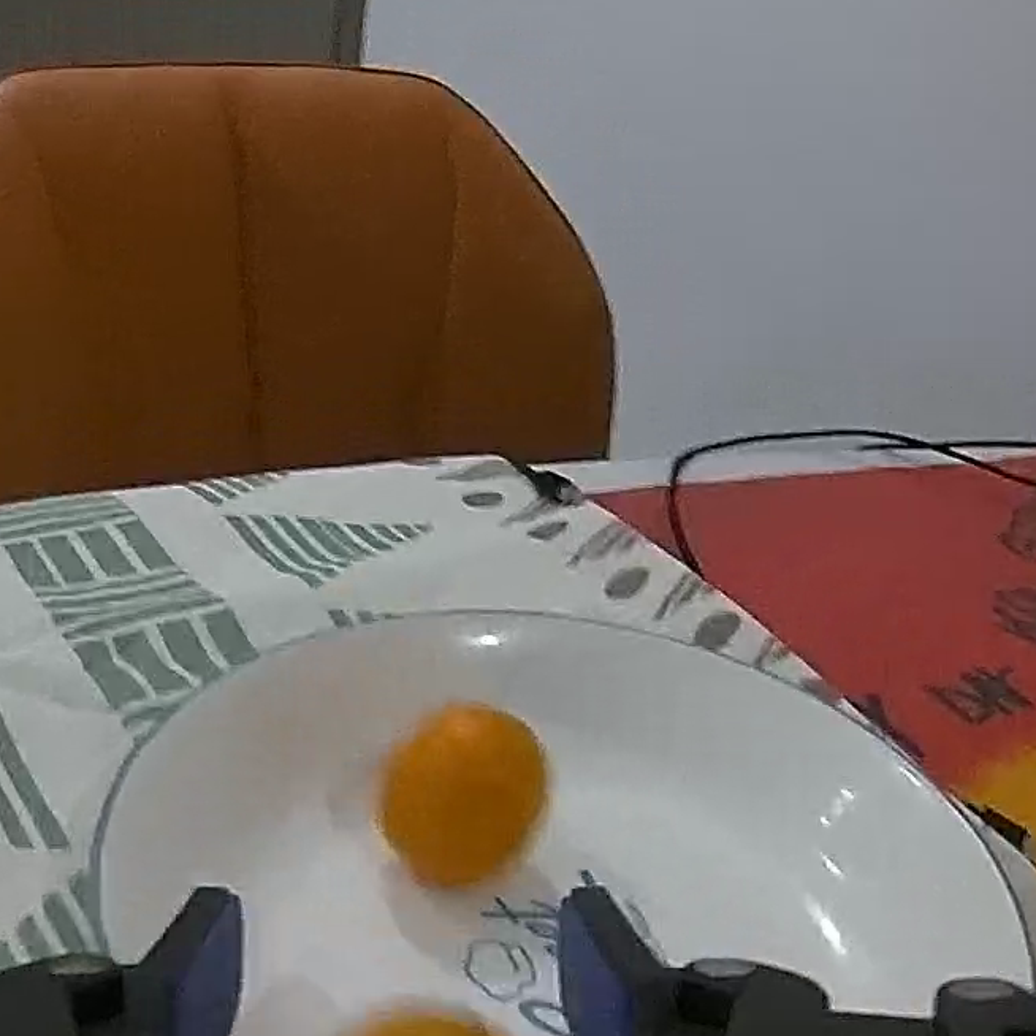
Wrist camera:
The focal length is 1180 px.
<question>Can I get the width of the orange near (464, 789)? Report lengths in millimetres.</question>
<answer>roughly 41 millimetres</answer>
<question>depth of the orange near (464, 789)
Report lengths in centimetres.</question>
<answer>roughly 26.1 centimetres</answer>
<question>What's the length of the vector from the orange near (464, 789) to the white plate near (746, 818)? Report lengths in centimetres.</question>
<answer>roughly 8.8 centimetres</answer>
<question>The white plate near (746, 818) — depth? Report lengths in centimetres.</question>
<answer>roughly 30.1 centimetres</answer>
